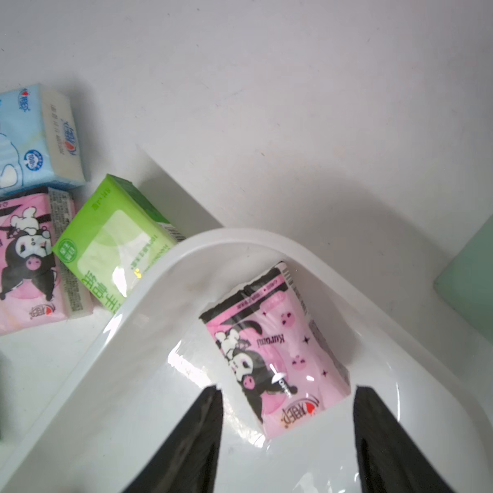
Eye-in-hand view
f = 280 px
What's the sideways correction so the jaws line up with the green-and-white pocket tissue packet at x=117, y=237?
A: 9 cm to the left B: 9 cm to the right
A
Measured only along the gripper's pointing direction, how far away from the fingertips is the pink packet at x=293, y=378?
A: 3 cm B: 6 cm
A
How far ahead of your fingertips is the green-and-white pocket tissue packet at x=117, y=237, counting only the way the gripper faces?
A: 2 cm B: 14 cm C: 7 cm D: 4 cm
C
